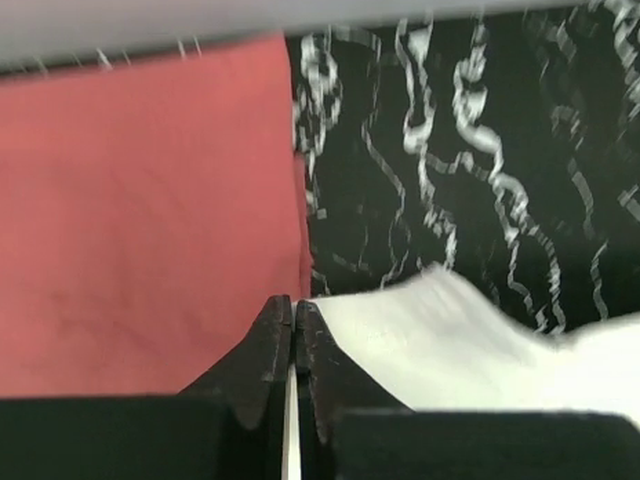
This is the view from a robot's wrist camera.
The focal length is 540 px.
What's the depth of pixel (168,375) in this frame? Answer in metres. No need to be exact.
0.31 meters
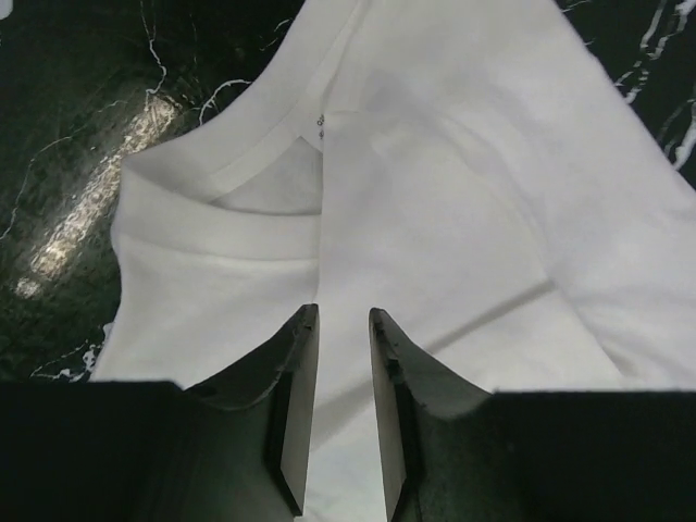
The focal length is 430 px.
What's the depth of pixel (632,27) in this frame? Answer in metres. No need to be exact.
0.21 meters
